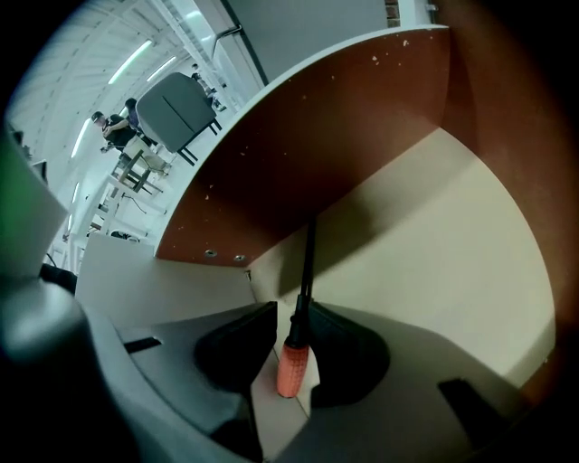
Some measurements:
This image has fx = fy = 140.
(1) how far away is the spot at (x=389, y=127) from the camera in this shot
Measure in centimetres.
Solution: 6.9
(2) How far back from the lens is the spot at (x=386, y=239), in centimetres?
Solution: 9.3
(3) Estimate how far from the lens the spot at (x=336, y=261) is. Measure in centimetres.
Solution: 10.9
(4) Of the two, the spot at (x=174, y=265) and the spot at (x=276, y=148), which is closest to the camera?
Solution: spot at (x=276, y=148)
